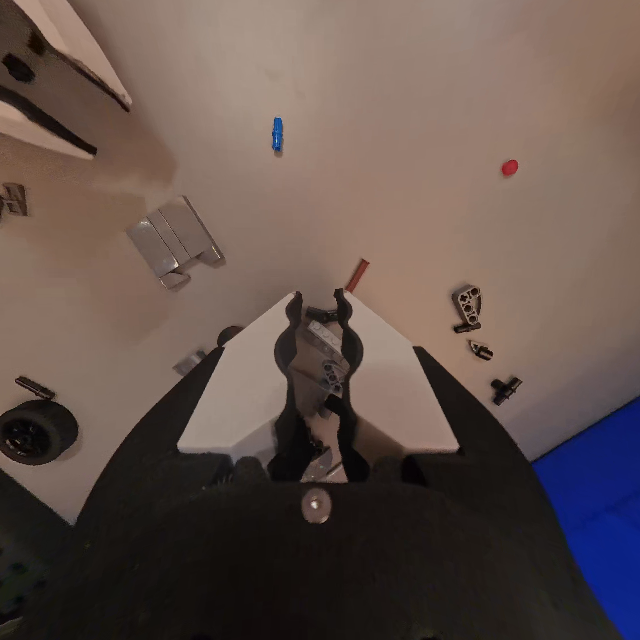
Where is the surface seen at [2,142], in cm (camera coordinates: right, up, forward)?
(-17.5, 9.8, 14.8)

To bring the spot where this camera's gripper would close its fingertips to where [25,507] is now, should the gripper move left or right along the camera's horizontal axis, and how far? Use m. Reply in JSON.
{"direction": "left", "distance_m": 0.217}

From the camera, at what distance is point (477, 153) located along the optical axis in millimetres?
159

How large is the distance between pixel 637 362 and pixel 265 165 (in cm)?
29.2

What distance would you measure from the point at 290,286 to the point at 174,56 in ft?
0.442

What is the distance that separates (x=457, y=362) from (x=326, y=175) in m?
0.152

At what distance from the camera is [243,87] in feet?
0.480

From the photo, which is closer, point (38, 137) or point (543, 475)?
point (38, 137)

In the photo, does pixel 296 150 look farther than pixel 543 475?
No

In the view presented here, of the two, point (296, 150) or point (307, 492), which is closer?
point (307, 492)

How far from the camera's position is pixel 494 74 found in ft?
0.489

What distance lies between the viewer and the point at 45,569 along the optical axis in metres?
0.197

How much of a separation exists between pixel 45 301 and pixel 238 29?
0.636 feet

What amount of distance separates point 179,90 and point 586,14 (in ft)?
0.729

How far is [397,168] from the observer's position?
6.26 inches

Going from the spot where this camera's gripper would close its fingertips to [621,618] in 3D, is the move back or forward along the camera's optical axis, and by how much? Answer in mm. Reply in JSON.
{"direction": "back", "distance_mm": 26}

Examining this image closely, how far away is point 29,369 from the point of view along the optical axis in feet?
0.590

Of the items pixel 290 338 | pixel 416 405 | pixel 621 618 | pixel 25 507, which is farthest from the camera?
pixel 25 507

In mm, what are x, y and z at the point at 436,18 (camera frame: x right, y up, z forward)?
(61, 159, 142)

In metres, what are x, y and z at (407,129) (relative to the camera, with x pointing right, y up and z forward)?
(0.050, 0.110, 0.154)

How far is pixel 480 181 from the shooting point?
162 mm

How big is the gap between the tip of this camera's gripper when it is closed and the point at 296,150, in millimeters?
84

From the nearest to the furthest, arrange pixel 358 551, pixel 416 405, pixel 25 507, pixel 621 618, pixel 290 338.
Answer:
pixel 358 551 → pixel 416 405 → pixel 290 338 → pixel 621 618 → pixel 25 507

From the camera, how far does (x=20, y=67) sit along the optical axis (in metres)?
0.135

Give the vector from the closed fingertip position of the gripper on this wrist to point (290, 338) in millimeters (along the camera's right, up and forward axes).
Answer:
(-12, -22, -49)

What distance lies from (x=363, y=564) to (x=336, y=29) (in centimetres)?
21.6

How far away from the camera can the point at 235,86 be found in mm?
146
